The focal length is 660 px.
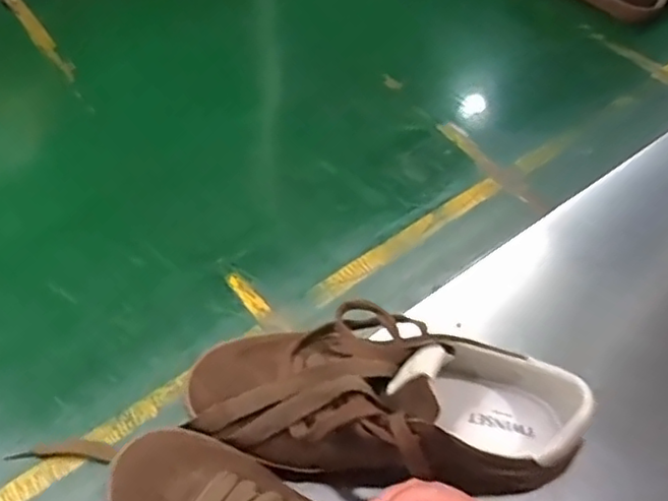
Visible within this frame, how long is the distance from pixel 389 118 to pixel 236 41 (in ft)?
1.68

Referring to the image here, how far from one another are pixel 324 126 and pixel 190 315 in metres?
0.27

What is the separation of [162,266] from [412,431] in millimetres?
287

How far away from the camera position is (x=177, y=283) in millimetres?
580

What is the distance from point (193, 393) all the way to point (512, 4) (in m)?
0.75

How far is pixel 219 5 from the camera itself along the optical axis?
1075 mm

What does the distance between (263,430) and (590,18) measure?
2.259ft

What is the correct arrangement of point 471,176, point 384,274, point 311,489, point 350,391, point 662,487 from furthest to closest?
point 471,176
point 384,274
point 662,487
point 311,489
point 350,391

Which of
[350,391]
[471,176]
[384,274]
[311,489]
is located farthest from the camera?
[471,176]

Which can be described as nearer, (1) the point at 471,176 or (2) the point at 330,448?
(2) the point at 330,448

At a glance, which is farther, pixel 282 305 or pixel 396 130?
pixel 396 130

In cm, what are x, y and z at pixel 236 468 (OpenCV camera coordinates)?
(-6.1, 13.3, 41.3)

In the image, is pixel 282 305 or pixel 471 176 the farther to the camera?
pixel 471 176

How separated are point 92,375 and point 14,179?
0.78 metres

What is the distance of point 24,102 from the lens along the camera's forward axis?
1070 mm

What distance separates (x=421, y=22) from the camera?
1.12 meters

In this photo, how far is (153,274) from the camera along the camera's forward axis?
0.57 metres

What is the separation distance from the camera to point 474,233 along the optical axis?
0.64 metres

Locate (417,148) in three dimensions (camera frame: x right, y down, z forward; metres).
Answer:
(0.086, -0.108, 0.698)

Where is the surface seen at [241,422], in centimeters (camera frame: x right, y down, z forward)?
(-6.1, 11.1, 43.6)

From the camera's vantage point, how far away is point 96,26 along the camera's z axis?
3.404 ft

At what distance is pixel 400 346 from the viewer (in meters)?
0.44

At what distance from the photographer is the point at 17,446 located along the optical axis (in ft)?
1.60
